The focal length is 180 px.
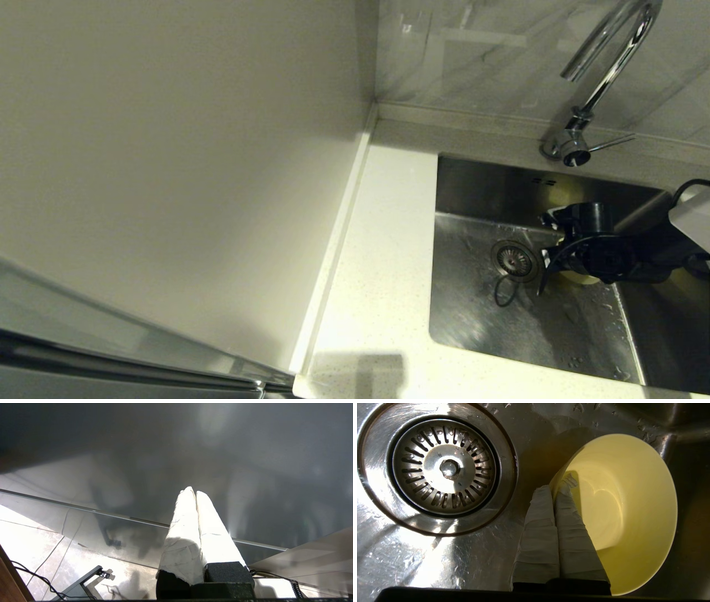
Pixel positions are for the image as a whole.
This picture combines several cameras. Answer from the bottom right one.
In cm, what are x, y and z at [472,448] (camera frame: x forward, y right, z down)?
(16.6, -5.8, -5.0)

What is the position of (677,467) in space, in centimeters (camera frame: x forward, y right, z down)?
(21.7, 17.7, -4.4)

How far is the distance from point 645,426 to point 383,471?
0.28m

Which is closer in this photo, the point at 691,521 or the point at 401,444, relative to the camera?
the point at 401,444

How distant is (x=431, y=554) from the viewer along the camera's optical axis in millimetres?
173

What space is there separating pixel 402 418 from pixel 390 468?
0.04 metres

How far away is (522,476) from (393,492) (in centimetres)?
11.6

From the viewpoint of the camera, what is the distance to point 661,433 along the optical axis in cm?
23.1

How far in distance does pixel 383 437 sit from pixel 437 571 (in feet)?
0.43

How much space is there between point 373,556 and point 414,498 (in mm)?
67

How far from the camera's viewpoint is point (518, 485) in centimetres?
18.9

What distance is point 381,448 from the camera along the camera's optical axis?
14.2cm

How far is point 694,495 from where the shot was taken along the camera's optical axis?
0.20 m

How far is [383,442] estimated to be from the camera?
0.14 metres

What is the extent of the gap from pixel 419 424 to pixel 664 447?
280 millimetres

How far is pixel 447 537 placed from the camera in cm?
17.9

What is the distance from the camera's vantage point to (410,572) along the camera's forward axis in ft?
0.57

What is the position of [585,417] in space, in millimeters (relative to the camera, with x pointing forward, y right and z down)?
(195, 57, -94)

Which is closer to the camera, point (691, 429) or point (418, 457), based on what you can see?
point (418, 457)

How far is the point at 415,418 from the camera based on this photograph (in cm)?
14.5
